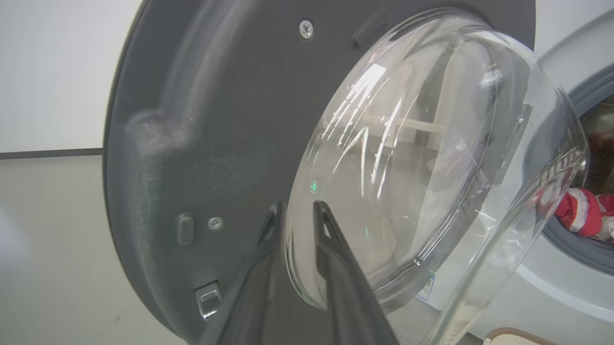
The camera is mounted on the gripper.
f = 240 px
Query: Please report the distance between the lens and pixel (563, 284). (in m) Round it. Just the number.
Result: 0.36
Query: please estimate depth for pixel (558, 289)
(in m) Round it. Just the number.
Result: 0.37
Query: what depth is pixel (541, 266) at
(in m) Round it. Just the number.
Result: 0.38
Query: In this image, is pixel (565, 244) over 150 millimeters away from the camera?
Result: yes
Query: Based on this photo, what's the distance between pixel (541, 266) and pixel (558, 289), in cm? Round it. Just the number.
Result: 4
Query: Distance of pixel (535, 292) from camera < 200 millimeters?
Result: no
